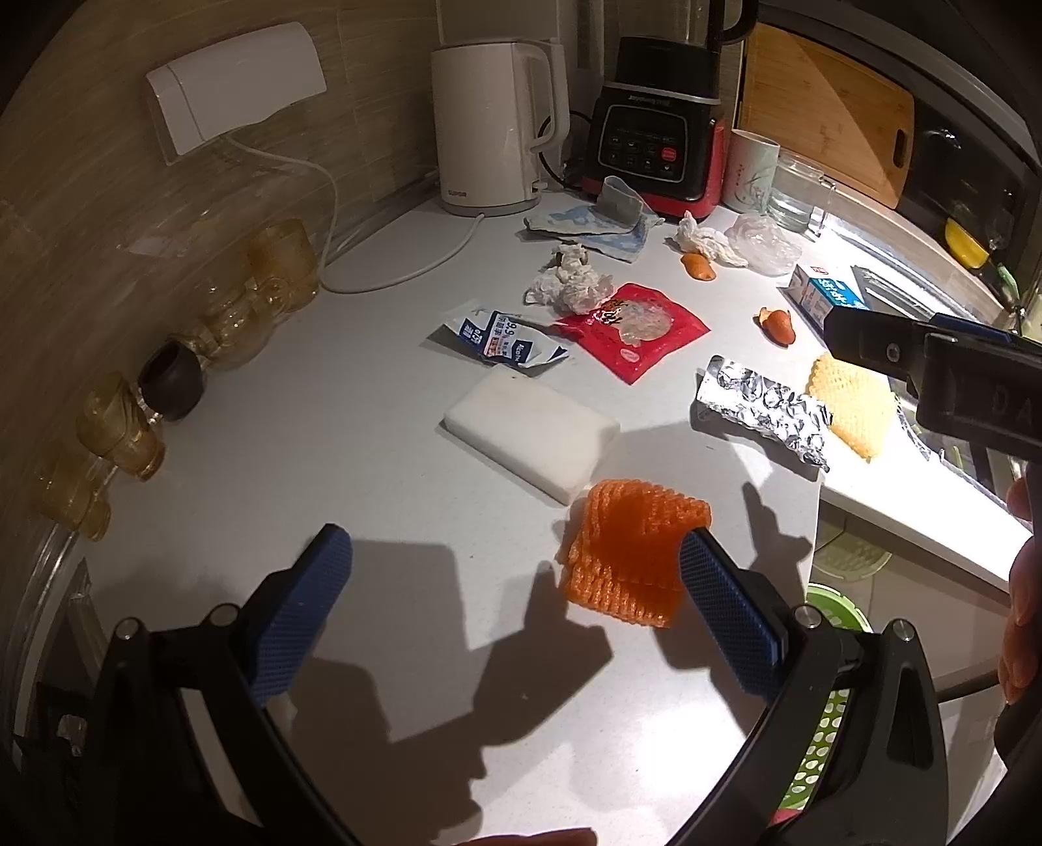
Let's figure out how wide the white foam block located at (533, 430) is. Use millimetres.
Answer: 62 millimetres.
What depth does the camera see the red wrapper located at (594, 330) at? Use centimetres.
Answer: 32.9 centimetres.
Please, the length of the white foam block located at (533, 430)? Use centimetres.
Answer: 9.7 centimetres.
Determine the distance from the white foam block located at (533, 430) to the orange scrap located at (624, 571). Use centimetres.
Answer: 10.4 centimetres.
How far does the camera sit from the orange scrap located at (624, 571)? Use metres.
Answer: 0.193 metres.
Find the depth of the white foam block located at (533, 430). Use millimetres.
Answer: 254 millimetres.
